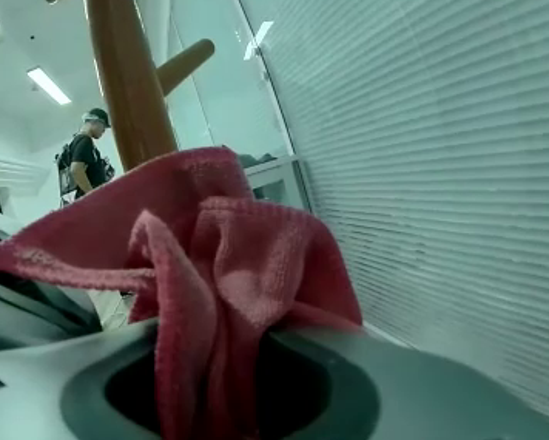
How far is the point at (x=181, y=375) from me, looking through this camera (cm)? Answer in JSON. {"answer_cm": 6.7}
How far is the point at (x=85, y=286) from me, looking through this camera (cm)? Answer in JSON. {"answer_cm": 6.9}
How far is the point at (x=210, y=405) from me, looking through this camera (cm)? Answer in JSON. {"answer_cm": 7.9}
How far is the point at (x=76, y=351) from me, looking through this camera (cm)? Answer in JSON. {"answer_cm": 4.9}
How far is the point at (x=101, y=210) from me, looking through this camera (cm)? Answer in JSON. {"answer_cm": 7.9}
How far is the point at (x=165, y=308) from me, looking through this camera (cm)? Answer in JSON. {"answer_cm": 6.8}
